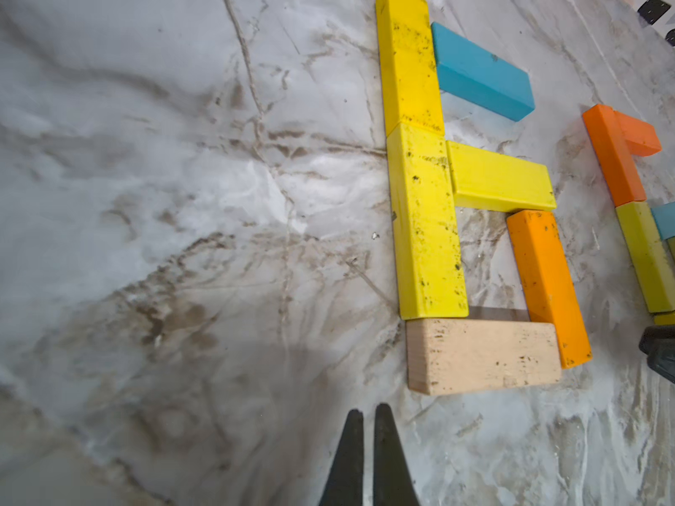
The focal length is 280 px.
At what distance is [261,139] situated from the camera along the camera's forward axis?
125 millimetres

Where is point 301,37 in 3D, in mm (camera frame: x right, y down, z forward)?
(-18, -101, 148)

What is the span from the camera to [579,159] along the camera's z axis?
0.234 m

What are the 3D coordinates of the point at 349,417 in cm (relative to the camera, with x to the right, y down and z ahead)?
(0.4, 4.9, 8.8)

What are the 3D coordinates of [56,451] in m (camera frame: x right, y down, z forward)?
(-0.074, 0.050, 0.080)

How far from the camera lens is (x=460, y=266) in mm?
131

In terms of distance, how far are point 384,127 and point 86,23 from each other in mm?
123

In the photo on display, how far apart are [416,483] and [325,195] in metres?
0.120

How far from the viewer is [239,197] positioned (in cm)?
11.6

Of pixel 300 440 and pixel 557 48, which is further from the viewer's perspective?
pixel 557 48

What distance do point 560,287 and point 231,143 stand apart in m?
0.188

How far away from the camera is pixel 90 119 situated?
4.09 inches

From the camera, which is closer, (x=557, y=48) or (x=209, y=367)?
(x=209, y=367)

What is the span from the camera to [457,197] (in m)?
0.149

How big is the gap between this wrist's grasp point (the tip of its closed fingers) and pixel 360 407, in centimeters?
1.9

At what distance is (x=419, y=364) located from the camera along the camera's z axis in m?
0.116

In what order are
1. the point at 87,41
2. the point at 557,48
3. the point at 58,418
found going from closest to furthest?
1. the point at 58,418
2. the point at 87,41
3. the point at 557,48

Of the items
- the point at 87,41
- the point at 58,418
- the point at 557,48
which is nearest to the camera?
the point at 58,418

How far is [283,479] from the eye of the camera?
0.096m

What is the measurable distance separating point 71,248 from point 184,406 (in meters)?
0.056

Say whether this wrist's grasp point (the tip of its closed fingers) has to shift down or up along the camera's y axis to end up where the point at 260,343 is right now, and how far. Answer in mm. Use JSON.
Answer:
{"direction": "up", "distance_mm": 23}

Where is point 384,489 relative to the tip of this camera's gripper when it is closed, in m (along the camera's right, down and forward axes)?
(0.003, -0.004, -0.031)

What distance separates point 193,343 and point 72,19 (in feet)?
0.377

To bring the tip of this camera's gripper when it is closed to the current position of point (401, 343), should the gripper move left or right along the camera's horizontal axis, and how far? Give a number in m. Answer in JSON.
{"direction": "right", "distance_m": 0.022}

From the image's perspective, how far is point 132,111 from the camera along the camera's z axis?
0.109m

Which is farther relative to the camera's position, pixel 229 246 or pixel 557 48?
pixel 557 48
